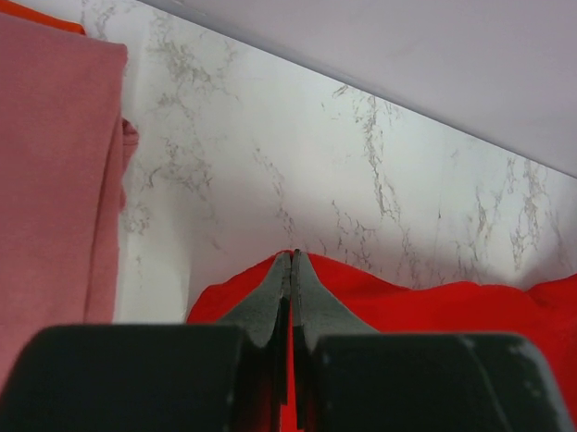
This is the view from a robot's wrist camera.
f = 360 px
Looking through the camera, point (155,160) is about 23.0 cm away.
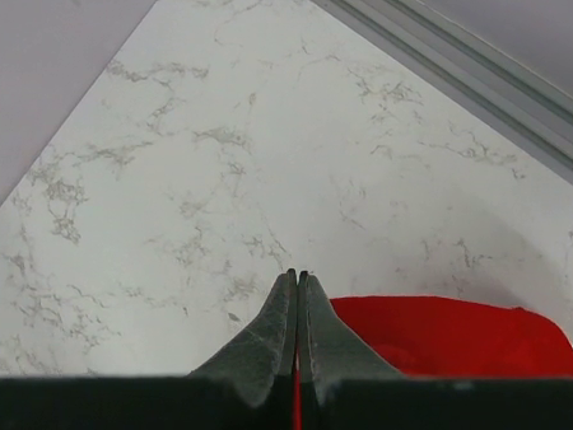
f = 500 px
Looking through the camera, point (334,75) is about 47.3 cm away.
